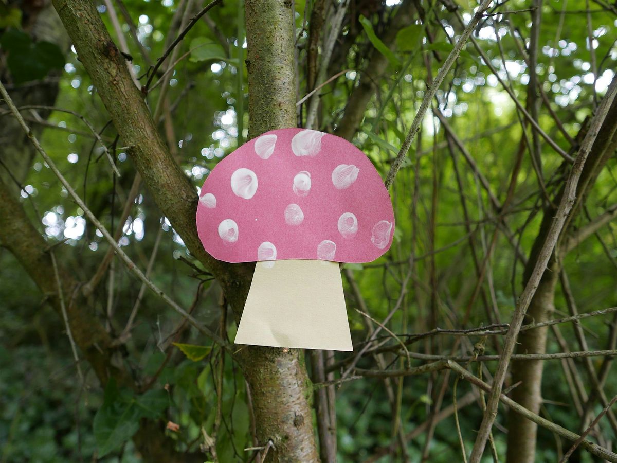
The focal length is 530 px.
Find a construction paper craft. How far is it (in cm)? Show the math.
Location: (295, 230)
Endpoints: (295, 128), (296, 346)
Apparent size = √((296 − 295)² + (346 − 128)²) = 218 px
True size ≈ 17.8 cm
Depth = focal length × true size / apparent size = 530 × 17.8 / 218 = 43.3 cm
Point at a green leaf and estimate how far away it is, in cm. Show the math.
Location: (115, 419)
Endpoints: (104, 456), (114, 379)
Apparent size = √((114 − 104)² + (456 − 379)²) = 78 px
True size ≈ 9.0 cm
Depth = focal length × true size / apparent size = 530 × 9.0 / 78 = 61.2 cm
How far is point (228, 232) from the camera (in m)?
0.428
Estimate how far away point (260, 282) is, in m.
0.423
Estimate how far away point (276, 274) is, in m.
0.425
